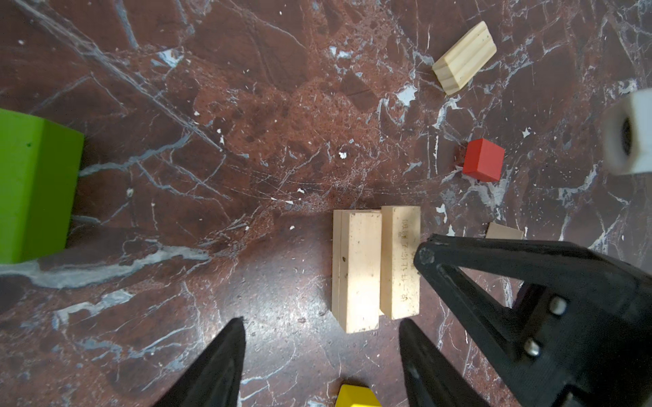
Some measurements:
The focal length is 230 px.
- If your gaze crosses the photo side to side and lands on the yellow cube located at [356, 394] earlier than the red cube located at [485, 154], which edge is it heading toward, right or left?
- right
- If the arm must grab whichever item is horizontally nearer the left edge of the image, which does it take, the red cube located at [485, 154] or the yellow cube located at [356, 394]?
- the yellow cube
